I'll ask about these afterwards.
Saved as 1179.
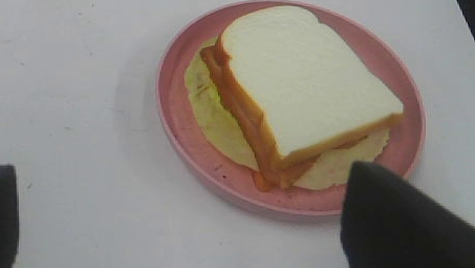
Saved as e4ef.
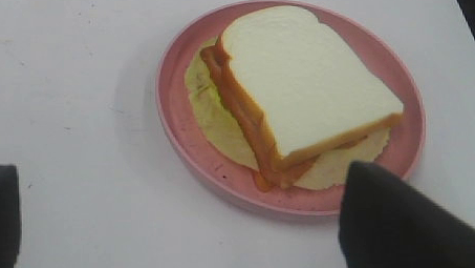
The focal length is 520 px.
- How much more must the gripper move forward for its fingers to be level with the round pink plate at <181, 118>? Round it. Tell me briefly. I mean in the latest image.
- About 11 inches.
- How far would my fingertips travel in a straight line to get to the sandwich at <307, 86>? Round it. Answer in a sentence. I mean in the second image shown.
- Distance is 11 inches.
